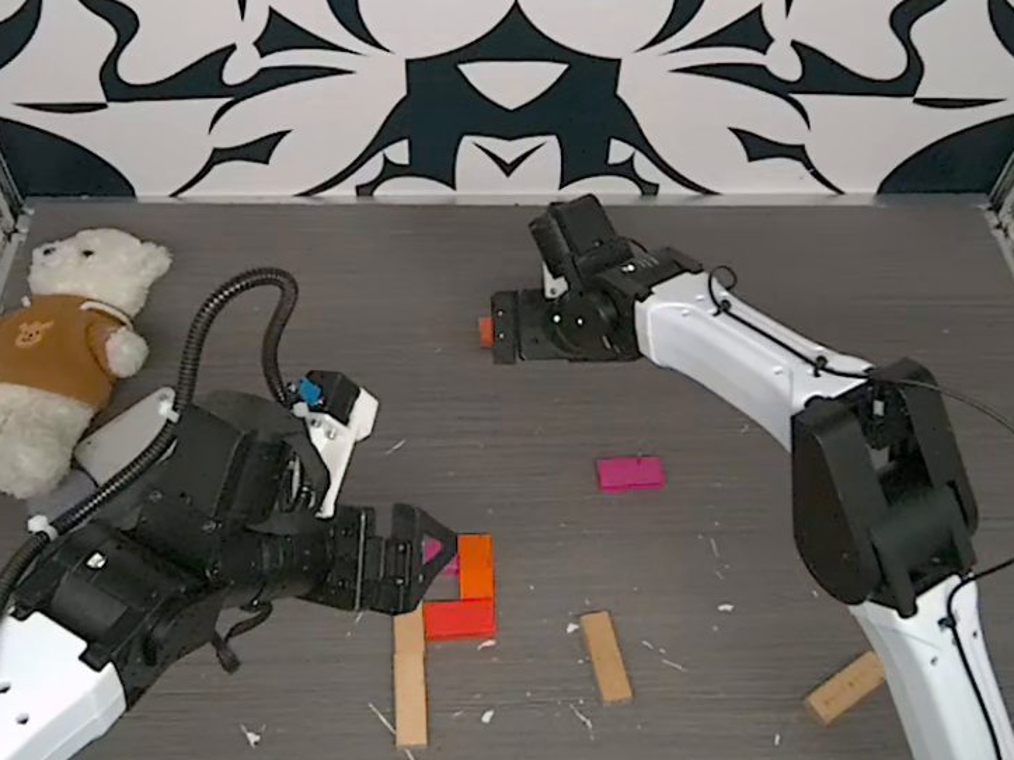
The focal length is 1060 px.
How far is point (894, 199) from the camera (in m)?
1.280
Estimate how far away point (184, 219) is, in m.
1.256
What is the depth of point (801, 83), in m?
1.163
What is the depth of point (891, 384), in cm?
63.4
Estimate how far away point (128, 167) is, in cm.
123.6
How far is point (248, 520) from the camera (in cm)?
59.4
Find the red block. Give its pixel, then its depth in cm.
(469, 619), 91.3 cm
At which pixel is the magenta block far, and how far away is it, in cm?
(614, 473), 100.0 cm
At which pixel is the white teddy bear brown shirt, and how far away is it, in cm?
(42, 366), 99.6 cm
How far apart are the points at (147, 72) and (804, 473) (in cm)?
82.2
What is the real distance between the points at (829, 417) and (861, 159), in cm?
71.4
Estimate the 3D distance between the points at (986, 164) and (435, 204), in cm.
64.9
